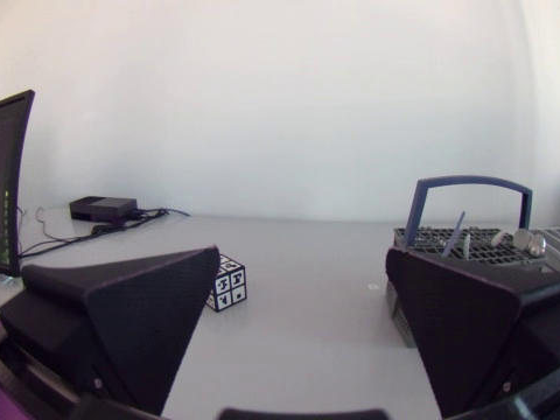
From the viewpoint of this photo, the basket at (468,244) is 26 cm away.
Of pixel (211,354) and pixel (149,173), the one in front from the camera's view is pixel (211,354).
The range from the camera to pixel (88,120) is 81 cm.
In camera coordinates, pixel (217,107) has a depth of 76 cm.
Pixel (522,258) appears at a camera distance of 24 cm.
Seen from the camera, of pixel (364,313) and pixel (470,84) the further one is pixel (470,84).
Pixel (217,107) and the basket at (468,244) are 75 cm apart.
